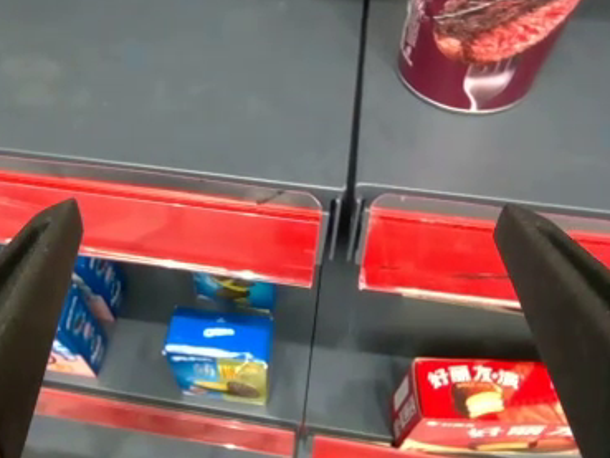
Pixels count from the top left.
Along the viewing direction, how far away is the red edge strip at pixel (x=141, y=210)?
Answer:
Approx. 249mm
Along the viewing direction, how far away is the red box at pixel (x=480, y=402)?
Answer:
Approx. 512mm
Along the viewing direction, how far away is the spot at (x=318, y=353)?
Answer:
Approx. 650mm
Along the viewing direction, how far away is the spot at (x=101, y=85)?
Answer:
Approx. 276mm
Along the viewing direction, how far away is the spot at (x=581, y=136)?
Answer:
Approx. 267mm
